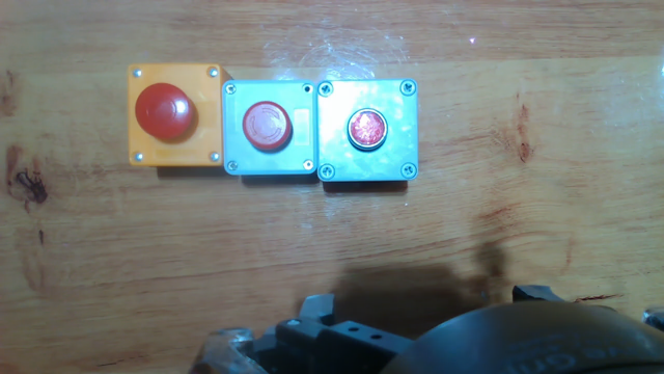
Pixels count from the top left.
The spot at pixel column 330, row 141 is 85 millimetres above the tabletop.
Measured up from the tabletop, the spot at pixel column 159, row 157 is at 66 millimetres.
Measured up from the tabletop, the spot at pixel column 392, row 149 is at 87 millimetres.
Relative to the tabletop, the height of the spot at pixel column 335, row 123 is 86 millimetres.
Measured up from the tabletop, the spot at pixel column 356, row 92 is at 86 millimetres.
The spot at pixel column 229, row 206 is 0 millimetres above the tabletop.
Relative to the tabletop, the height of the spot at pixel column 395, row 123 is 87 millimetres.
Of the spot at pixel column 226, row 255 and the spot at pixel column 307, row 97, the spot at pixel column 226, row 255 is lower.
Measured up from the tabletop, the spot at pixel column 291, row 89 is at 68 millimetres.
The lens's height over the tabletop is 428 millimetres.
